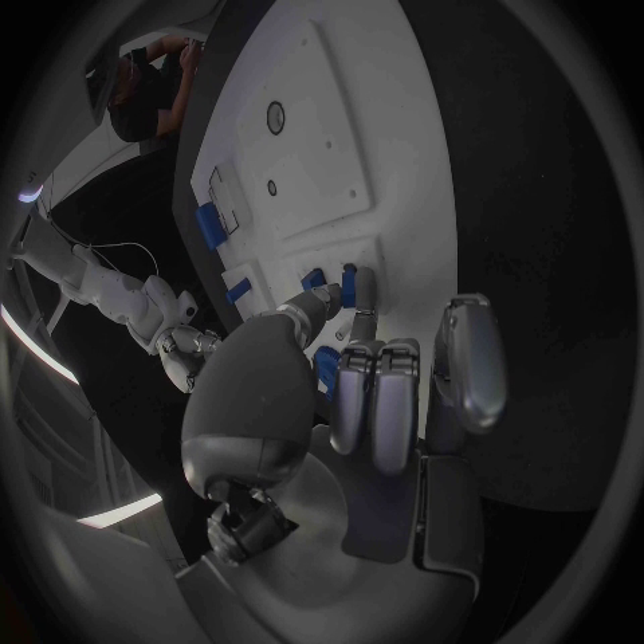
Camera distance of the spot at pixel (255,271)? Roughly 247 mm.
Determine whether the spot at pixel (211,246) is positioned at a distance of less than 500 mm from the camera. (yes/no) Yes.
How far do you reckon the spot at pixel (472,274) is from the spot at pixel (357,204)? Roughly 87 mm.
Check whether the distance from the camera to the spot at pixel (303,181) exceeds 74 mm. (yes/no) Yes.
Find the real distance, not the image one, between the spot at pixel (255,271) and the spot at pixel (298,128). Roughly 171 mm.
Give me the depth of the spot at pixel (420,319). Roughly 135 mm.
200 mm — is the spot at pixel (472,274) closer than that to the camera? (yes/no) Yes.
